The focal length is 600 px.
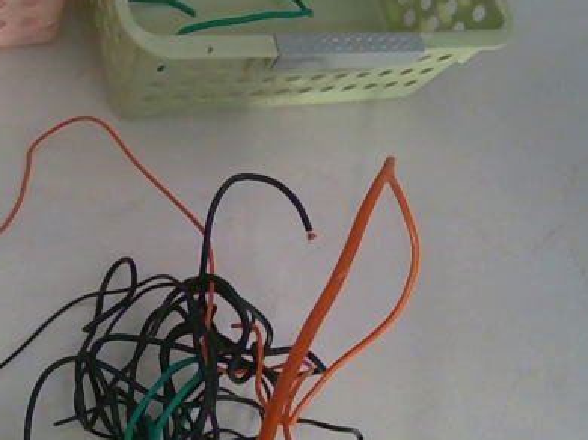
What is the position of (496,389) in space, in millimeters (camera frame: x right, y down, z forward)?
(119, 100, 354)

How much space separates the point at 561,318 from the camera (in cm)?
39.3

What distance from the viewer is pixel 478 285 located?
37.2 cm

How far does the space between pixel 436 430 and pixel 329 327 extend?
8.4cm

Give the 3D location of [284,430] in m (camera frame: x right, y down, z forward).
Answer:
(-0.005, 0.105, 0.289)

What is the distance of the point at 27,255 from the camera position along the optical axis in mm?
264

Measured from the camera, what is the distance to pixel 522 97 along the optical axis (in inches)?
17.42

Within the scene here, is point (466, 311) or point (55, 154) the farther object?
point (466, 311)

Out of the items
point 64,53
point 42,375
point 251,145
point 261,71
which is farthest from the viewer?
point 251,145

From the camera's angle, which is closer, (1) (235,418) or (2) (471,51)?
(1) (235,418)

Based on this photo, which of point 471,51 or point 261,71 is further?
point 471,51

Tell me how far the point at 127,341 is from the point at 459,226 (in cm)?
21.7

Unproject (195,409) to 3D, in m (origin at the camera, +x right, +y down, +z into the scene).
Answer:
(-0.044, 0.084, 0.256)

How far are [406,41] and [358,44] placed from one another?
0.085ft

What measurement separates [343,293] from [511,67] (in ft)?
0.754

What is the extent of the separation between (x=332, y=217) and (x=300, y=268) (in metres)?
0.038

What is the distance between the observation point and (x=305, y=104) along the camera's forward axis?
356 mm

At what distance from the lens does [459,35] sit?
0.307 meters

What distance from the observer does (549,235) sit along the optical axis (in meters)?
0.411

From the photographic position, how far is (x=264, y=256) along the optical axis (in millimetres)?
315

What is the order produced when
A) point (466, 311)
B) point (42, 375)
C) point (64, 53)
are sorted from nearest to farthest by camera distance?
point (42, 375), point (64, 53), point (466, 311)

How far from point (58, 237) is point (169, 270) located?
5.6 centimetres

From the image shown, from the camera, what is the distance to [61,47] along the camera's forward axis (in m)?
0.303
